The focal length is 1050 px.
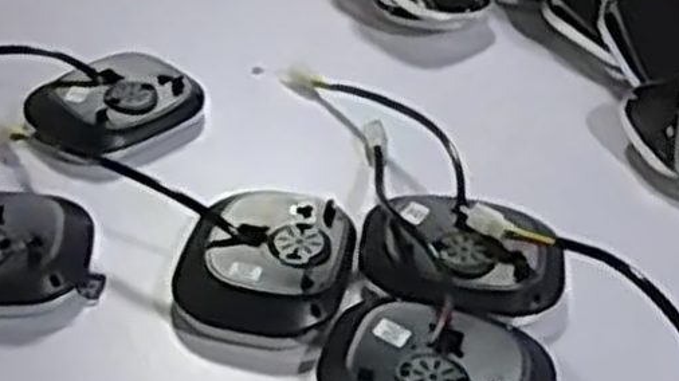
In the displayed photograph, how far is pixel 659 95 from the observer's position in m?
0.88

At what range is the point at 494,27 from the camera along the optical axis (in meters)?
1.02

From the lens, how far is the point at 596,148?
890mm

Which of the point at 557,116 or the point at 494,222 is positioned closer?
the point at 494,222

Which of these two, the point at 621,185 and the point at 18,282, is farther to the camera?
the point at 621,185

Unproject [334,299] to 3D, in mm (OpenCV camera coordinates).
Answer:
(-3, 71, 679)

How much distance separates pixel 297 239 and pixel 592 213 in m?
0.27

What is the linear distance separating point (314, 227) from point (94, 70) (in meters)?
0.27

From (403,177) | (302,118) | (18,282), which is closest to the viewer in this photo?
(18,282)

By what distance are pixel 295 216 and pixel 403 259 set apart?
8.1 centimetres

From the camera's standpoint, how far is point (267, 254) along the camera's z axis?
692 millimetres

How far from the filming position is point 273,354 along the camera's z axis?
0.67 m

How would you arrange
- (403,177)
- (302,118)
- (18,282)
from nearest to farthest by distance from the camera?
(18,282) < (403,177) < (302,118)

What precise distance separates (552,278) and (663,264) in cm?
14.7

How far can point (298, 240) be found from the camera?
70.2cm

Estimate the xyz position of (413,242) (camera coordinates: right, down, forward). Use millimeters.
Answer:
(50, 35, 712)

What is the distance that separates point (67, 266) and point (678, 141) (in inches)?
18.65

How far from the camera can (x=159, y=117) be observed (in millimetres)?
835

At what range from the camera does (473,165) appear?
2.948 ft

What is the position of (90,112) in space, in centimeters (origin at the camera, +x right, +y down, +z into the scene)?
(-19.3, -6.1, 80.6)

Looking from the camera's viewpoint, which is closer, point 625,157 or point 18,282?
point 18,282

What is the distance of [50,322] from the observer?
67.6 centimetres

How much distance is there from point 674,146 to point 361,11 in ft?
1.13
